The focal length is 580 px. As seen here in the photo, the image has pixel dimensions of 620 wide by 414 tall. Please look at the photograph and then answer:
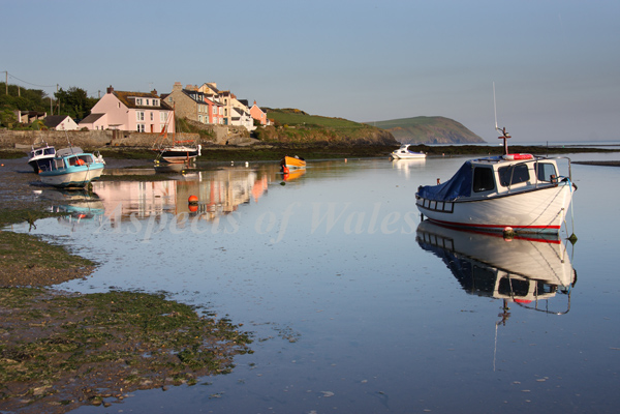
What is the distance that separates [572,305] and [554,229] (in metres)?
9.46

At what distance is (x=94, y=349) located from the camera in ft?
27.6

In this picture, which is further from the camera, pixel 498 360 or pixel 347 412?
pixel 498 360

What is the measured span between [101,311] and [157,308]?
98 centimetres

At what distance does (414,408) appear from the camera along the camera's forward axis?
7.26 m

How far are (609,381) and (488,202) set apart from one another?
13.6 metres

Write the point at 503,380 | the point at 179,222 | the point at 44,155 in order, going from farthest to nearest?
the point at 44,155
the point at 179,222
the point at 503,380

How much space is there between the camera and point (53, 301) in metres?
10.7

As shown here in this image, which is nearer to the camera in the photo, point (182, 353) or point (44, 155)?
point (182, 353)

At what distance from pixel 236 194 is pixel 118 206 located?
8.88 metres

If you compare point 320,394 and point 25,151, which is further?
point 25,151

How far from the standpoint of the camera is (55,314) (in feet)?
32.3

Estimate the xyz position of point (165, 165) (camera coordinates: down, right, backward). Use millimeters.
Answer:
(-4700, -16188, -65188)

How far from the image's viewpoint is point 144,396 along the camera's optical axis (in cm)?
724

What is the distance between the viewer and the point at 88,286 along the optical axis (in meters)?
12.6

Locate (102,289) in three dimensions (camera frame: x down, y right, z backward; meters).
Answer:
(1.75, -4.42, -12.38)

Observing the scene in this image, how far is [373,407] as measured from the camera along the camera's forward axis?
7273 mm

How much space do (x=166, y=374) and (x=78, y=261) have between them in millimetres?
8043

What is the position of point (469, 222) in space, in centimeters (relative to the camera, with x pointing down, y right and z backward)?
(57, 610, -2219)

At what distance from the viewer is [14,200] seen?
2770 cm

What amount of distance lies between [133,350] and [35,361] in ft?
4.30

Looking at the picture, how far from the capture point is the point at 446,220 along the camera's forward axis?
23.3 m

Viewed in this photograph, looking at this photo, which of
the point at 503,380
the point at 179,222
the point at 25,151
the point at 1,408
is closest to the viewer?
the point at 1,408
